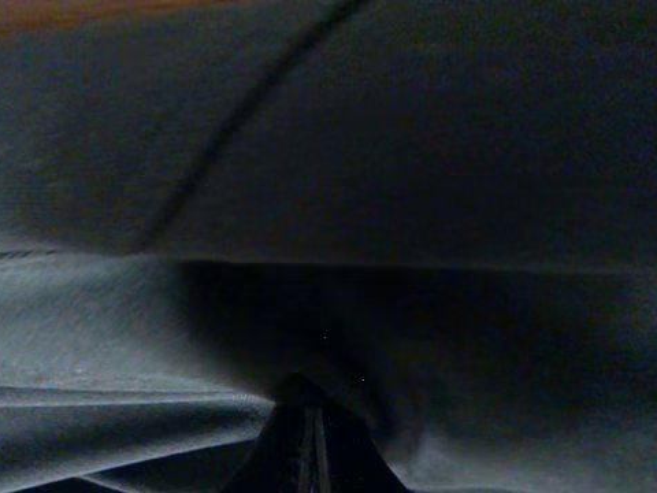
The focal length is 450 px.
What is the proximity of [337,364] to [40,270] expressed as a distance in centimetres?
6.3

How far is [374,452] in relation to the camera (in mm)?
62

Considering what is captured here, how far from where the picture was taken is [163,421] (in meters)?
0.109

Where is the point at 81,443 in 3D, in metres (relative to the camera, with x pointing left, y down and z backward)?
(0.065, 0.052, -0.114)

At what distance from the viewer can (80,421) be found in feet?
0.363

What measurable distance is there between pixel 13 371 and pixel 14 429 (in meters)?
0.028

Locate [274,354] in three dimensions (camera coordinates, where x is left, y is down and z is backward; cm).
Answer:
(1.2, 2.3, -9.5)

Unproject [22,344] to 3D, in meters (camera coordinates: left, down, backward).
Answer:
(0.067, 0.021, -0.094)

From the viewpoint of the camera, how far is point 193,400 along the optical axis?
0.104 m

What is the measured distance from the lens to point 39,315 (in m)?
0.091

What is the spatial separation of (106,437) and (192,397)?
0.099 ft

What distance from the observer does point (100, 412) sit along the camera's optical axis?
10.9cm

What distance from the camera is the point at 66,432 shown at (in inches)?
4.44

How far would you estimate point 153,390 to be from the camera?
0.101 meters

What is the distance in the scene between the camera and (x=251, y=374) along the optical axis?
98 mm
